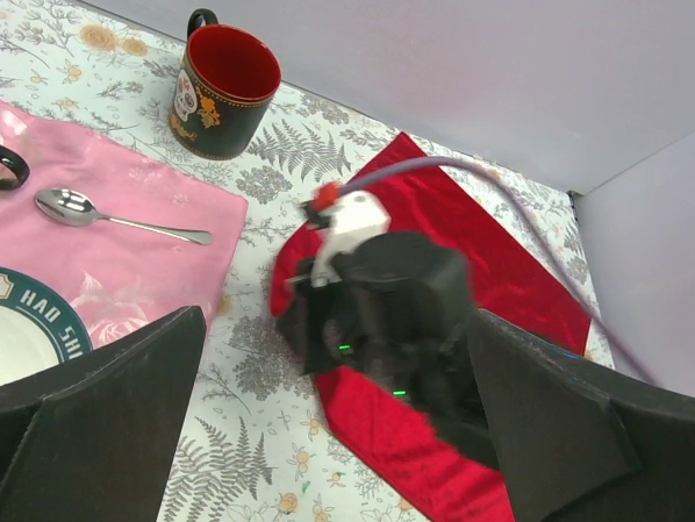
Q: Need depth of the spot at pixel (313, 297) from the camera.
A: Close to 358 millimeters.
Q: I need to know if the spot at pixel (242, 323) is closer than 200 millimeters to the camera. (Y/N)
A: N.
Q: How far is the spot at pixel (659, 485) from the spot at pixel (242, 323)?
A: roughly 456 millimeters
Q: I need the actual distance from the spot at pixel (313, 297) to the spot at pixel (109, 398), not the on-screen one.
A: ~270 millimeters
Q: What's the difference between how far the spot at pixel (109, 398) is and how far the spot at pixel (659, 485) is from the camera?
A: That's about 27 millimeters.
